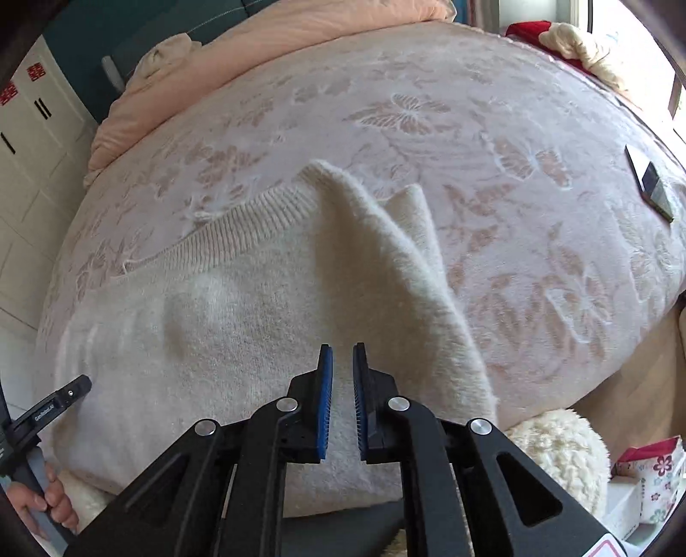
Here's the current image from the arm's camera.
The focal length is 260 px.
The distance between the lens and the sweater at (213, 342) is 17.5 centimeters.
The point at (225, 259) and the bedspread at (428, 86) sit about 42.5 centimeters from each other.
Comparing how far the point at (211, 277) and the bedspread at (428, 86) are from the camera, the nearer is the point at (211, 277).
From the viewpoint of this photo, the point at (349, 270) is 17.7 centimeters away.
